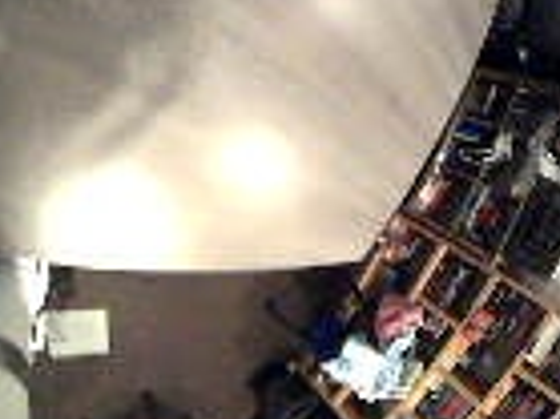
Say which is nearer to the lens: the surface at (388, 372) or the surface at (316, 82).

surface at (316, 82)

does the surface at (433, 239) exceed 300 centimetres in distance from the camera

No

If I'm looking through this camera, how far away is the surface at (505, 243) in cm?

151

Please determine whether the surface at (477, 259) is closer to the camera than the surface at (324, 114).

No

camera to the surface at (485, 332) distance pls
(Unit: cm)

147

